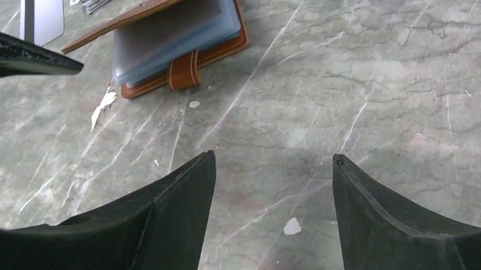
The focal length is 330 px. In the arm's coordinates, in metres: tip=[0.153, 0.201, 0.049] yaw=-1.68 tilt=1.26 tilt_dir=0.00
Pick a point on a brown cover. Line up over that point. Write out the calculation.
Brown cover: at (180, 77)
Spot straight below the gripper: (300, 178)
Error right in the picture: about -0.078 m
Error up in the picture: about 0.071 m
Picture right, in the arm's axes = (cos(yaw), sin(yaw)) = (cos(-1.68), sin(-1.68)) = (-0.109, -0.994)
Picture up, in the arm's axes = (-sin(yaw), cos(yaw)) = (0.994, -0.109)
Move = error right * picture right + error up * picture up = -0.078 * (-0.109, -0.994) + 0.071 * (0.994, -0.109) = (0.079, 0.070) m
Goal = tip + move = (0.153, 0.201) + (0.079, 0.070) = (0.232, 0.271) m
Length of the move = sqrt(0.079^2 + 0.070^2) = 0.106 m
Already lined up (within 0.02 m)? 0.106 >= 0.02, so no
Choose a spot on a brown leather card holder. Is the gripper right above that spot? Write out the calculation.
Brown leather card holder: at (154, 24)
Spot straight below the gripper: (300, 178)
Error right in the picture: about -0.097 m
Error up in the picture: about 0.112 m
Picture right, in the arm's axes = (cos(yaw), sin(yaw)) = (cos(-1.68), sin(-1.68)) = (-0.109, -0.994)
Picture up, in the arm's axes = (-sin(yaw), cos(yaw)) = (0.994, -0.109)
Move = error right * picture right + error up * picture up = -0.097 * (-0.109, -0.994) + 0.112 * (0.994, -0.109) = (0.122, 0.084) m
Goal = tip + move = (0.153, 0.201) + (0.122, 0.084) = (0.275, 0.285) m
Length of the move = sqrt(0.122^2 + 0.084^2) = 0.148 m
Lined up (within 0.02 m)? 0.148 >= 0.02, so no
